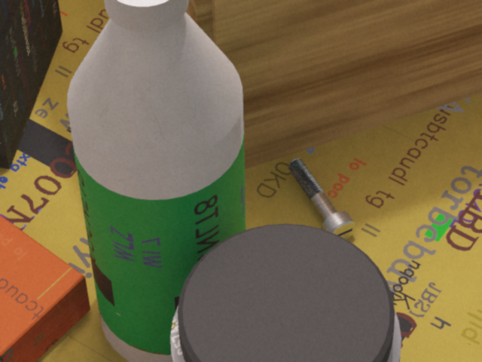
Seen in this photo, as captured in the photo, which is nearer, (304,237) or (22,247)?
(304,237)

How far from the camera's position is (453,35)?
0.761m

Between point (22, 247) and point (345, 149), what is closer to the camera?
point (22, 247)

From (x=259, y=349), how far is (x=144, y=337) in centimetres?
11.2

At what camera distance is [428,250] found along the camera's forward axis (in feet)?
2.454

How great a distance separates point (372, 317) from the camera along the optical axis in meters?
0.597

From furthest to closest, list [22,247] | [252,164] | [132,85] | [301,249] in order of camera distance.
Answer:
[252,164] > [22,247] > [301,249] > [132,85]

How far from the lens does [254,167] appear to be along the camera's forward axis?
0.779m

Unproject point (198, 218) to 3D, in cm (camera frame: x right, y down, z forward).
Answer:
(-1.7, 1.5, 62.4)

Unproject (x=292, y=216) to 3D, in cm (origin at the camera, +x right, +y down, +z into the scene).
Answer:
(2.5, 1.7, 76.1)

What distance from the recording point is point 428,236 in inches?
29.64

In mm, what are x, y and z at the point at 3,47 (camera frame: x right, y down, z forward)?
(-109, -61, 738)

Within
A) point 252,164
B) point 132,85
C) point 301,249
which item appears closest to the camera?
point 132,85

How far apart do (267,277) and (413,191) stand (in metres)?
0.179

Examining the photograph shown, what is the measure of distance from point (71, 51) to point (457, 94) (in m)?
0.199

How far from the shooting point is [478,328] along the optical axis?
722 mm

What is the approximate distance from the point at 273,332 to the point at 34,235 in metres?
0.199

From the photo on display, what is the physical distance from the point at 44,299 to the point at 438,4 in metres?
0.225

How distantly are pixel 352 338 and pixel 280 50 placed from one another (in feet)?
0.577

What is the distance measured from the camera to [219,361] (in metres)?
0.586

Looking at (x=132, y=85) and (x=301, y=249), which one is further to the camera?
(x=301, y=249)

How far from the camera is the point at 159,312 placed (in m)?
0.671

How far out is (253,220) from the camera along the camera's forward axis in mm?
760
